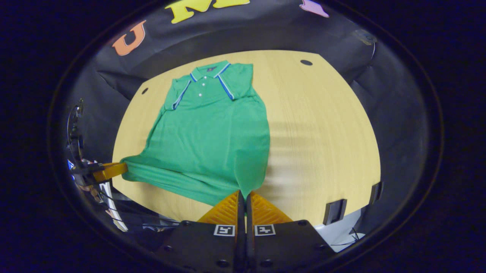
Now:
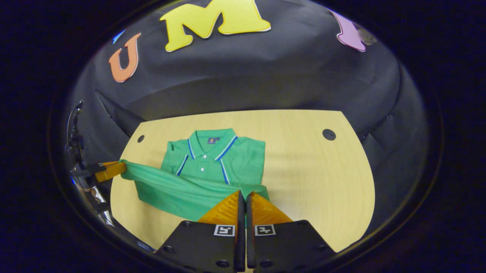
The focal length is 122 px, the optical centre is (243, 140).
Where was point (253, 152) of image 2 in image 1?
[243, 68]
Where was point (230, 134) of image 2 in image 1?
[225, 63]
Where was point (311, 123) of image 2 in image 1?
[290, 56]
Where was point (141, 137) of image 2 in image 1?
[145, 89]
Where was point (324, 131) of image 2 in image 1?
[301, 60]
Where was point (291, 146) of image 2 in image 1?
[273, 66]
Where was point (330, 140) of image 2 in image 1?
[307, 65]
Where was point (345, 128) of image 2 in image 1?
[324, 64]
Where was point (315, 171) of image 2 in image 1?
[296, 79]
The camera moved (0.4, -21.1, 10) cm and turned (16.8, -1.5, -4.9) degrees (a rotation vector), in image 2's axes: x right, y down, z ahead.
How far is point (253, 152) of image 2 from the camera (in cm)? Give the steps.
Same point in image 1: (243, 68)
Lens distortion: too large to triangulate
Estimated depth ~ 35.8 cm
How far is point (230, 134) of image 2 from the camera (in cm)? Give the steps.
Same point in image 1: (225, 63)
Lens distortion: too large to triangulate
Estimated depth ~ 41.0 cm
